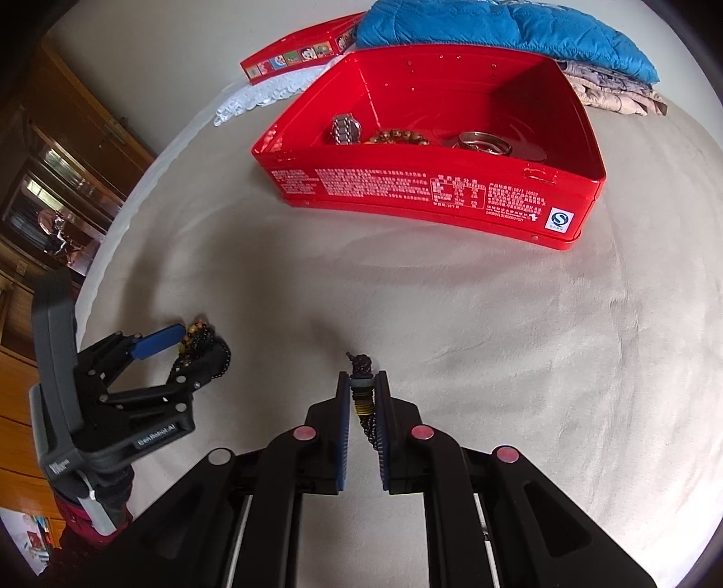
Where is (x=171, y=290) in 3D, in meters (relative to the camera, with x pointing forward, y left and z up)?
(0.252, 0.206, 0.019)

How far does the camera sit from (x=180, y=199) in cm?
33.2

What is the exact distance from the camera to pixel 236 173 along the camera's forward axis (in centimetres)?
29.8

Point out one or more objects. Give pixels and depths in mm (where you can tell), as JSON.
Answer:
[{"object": "metal-link watch", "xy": [345, 128], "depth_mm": 217}, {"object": "brown bead bracelet", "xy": [399, 137]}, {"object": "blue quilted jacket", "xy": [497, 32]}, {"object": "silver bangle", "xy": [483, 143]}, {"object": "open red metal tin", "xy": [452, 198], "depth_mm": 158}, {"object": "gold-wound collar", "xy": [363, 402], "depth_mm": 112}]

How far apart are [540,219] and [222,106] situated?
0.583 meters

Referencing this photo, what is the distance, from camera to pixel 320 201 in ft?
0.698

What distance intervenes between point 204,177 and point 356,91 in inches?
9.72

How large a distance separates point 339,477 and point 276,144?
0.794 ft

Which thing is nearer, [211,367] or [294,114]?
[211,367]

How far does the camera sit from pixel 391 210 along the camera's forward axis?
0.192 meters

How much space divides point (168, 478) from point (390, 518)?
0.201 metres

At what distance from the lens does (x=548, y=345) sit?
135 millimetres

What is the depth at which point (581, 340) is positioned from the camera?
0.421 ft

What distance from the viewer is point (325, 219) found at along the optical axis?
217 millimetres

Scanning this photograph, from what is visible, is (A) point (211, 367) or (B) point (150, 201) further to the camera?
(B) point (150, 201)

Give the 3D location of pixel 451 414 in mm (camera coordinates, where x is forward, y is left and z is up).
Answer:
(139, -50, -58)

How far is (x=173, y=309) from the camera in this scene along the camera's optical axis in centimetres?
23.9

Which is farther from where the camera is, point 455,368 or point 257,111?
point 257,111
